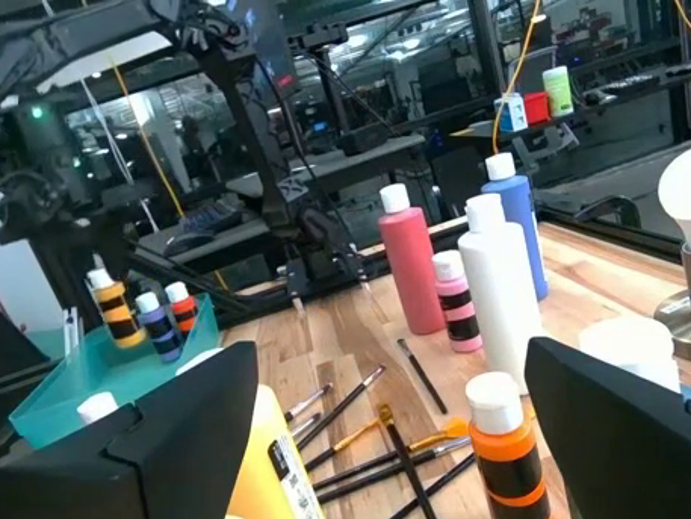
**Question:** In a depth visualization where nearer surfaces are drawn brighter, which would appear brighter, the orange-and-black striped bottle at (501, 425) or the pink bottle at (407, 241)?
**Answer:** The orange-and-black striped bottle.

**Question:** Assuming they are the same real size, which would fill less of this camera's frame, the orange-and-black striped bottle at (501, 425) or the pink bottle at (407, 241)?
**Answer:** The pink bottle.

